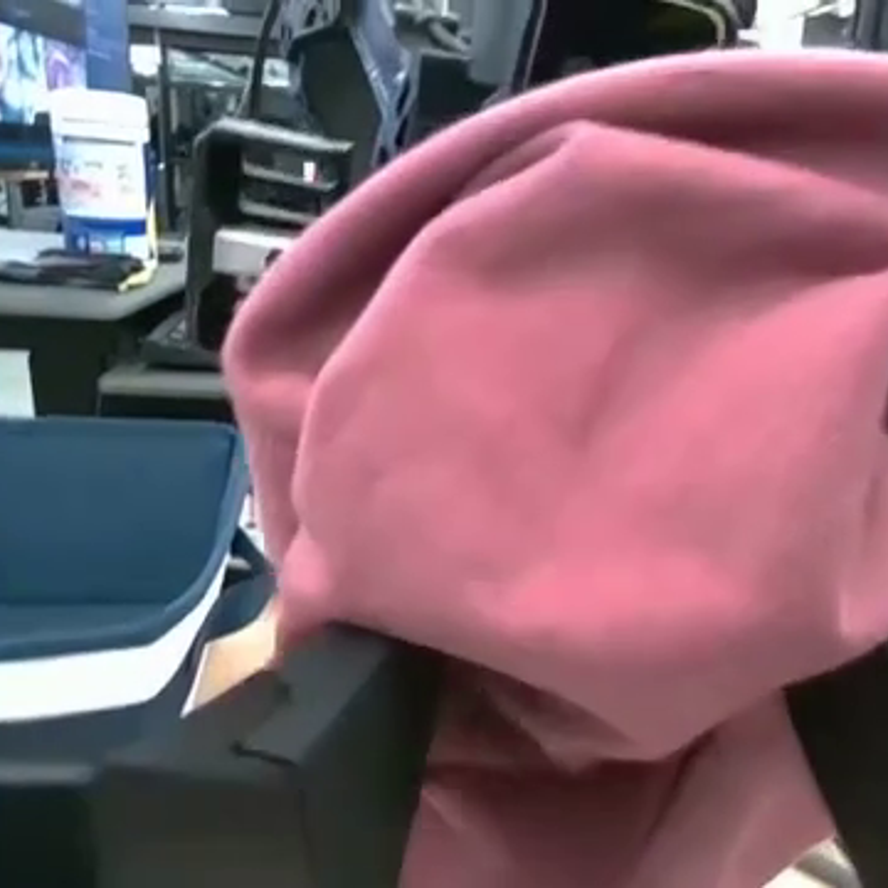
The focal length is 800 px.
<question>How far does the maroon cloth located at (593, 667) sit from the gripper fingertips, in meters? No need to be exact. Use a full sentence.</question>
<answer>Right now, the maroon cloth located at (593, 667) is 0.04 m from the gripper tips.</answer>
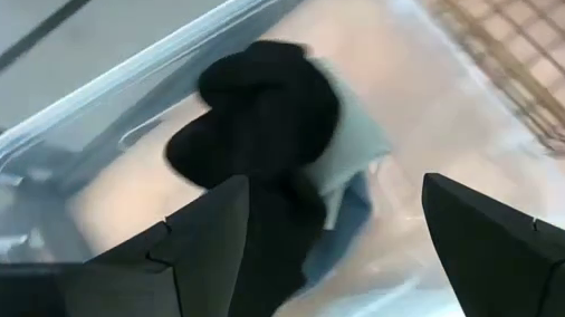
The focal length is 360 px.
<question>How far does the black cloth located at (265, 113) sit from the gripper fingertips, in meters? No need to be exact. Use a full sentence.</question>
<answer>Right now, the black cloth located at (265, 113) is 0.09 m from the gripper tips.</answer>
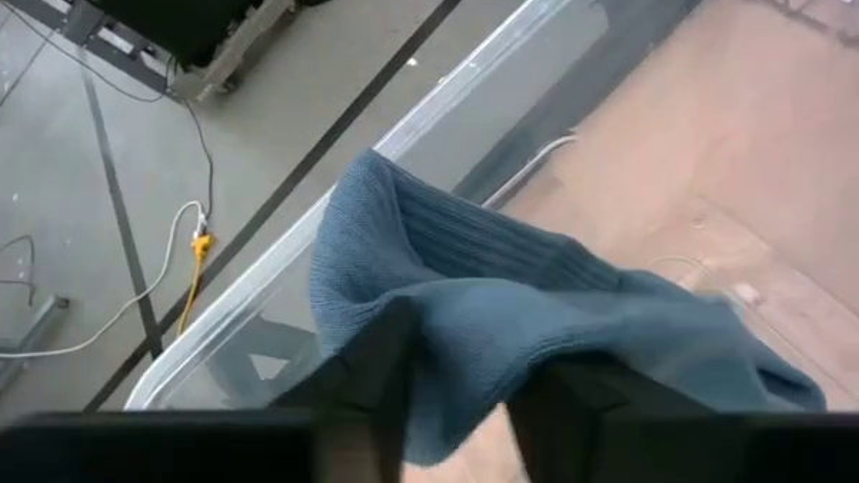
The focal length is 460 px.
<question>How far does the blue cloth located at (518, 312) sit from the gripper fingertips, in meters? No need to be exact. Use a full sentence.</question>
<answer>Right now, the blue cloth located at (518, 312) is 0.03 m from the gripper tips.</answer>
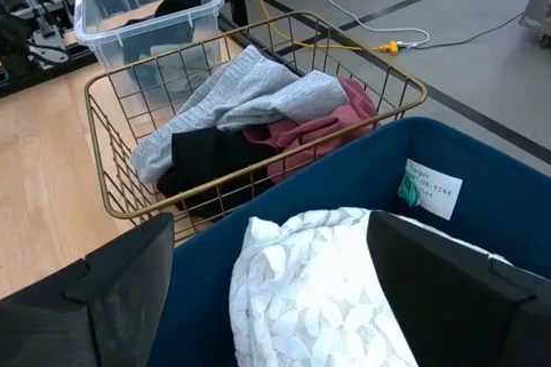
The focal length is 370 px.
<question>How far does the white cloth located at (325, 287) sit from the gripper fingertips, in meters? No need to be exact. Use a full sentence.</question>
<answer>Right now, the white cloth located at (325, 287) is 0.13 m from the gripper tips.</answer>
